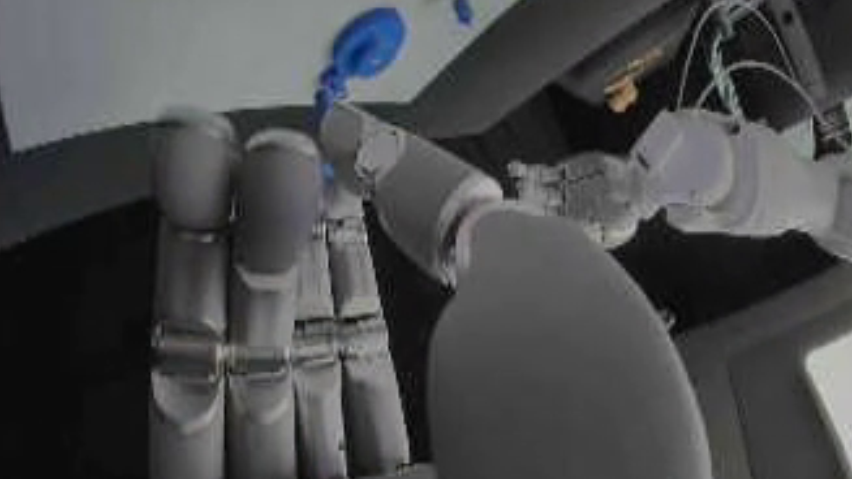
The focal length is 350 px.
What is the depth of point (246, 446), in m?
0.079
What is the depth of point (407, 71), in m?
0.348
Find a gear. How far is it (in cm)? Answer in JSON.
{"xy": [368, 40], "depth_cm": 24.4}
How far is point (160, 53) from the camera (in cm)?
15.1
